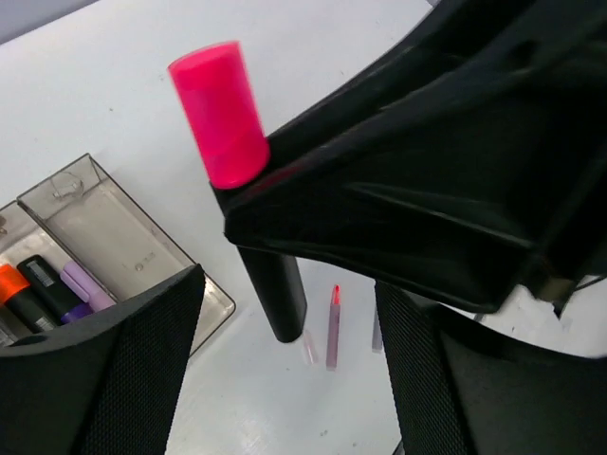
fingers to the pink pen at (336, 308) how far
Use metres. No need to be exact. ~0.34m.
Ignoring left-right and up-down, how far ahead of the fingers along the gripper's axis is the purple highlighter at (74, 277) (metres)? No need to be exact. ~0.12m.
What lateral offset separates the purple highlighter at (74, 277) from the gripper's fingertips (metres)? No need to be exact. 0.23m left.
